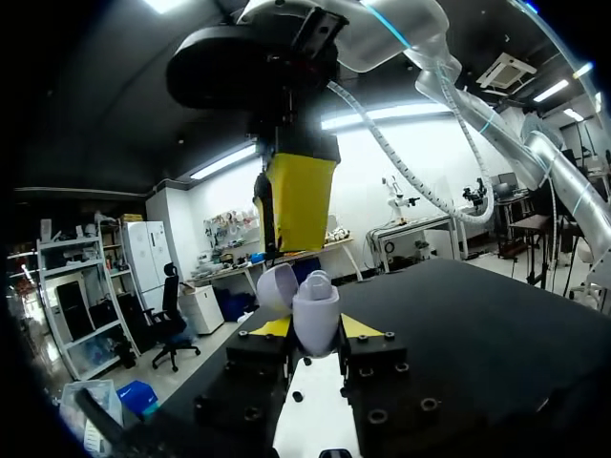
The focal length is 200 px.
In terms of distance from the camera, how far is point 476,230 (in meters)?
2.79

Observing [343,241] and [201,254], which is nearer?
[343,241]

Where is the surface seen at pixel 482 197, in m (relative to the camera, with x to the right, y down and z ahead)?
(2.400, -0.635, 2.204)

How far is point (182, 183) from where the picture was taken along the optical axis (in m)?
3.25

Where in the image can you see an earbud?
[317, 279]

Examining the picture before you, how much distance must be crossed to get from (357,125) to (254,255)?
2690mm

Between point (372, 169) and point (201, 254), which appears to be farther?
point (201, 254)

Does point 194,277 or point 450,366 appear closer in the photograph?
point 450,366

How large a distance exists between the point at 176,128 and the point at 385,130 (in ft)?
11.60

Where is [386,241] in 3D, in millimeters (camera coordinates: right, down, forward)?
(880, 24, 2574)

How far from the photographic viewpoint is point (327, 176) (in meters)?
0.08

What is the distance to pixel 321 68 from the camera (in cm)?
7.9

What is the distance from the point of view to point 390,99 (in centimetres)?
240.0

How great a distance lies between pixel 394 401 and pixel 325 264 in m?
3.03

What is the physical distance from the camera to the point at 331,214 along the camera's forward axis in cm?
307.1

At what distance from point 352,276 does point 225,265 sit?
2049 mm

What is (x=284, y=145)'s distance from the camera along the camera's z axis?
0.07 meters

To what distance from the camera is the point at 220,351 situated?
376mm
